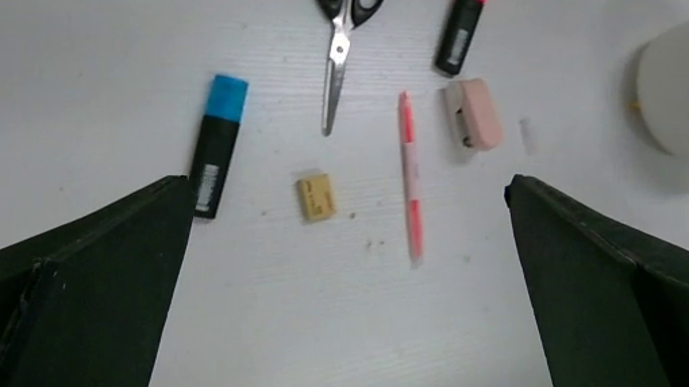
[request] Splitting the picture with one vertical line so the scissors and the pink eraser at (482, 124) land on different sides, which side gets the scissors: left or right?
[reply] left
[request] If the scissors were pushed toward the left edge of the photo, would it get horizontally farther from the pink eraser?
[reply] yes
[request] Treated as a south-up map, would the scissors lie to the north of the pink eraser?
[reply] no
